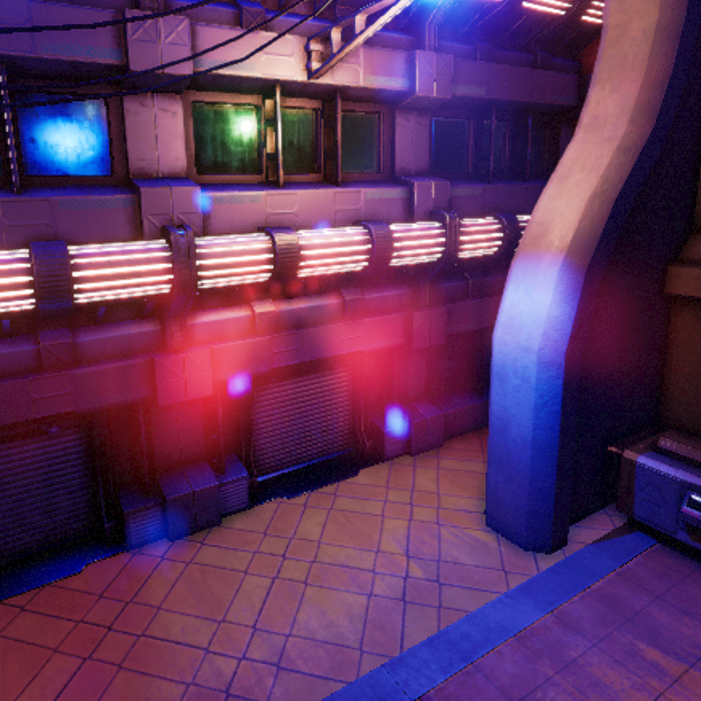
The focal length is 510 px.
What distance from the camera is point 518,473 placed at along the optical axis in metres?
8.16

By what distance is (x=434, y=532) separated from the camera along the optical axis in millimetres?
8672

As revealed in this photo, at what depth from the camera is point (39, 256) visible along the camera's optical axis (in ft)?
18.5

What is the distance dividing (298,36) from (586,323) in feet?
19.7

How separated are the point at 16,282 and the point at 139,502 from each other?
13.0 feet

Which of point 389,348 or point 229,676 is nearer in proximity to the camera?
point 229,676

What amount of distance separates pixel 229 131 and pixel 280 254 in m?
2.37

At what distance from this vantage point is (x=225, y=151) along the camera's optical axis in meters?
7.94

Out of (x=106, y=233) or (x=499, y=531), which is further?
(x=499, y=531)

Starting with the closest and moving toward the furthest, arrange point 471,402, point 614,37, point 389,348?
point 614,37, point 389,348, point 471,402

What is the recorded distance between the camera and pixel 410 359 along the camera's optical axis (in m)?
11.1

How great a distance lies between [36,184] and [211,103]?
292 cm

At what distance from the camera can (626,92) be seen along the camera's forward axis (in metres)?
7.65

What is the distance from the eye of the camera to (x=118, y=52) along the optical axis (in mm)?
6047

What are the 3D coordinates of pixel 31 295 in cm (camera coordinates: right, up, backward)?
(-387, 67, -576)

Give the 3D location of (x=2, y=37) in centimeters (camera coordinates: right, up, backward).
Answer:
(-413, 371, -528)

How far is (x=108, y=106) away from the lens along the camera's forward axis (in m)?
6.61

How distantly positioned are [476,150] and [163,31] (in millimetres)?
6969

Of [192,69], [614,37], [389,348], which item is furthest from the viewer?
[389,348]

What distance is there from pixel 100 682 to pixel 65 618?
1.21 meters

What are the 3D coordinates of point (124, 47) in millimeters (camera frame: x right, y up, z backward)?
(-2978, 4003, -6076)

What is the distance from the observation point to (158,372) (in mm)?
7330

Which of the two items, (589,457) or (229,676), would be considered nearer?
(229,676)
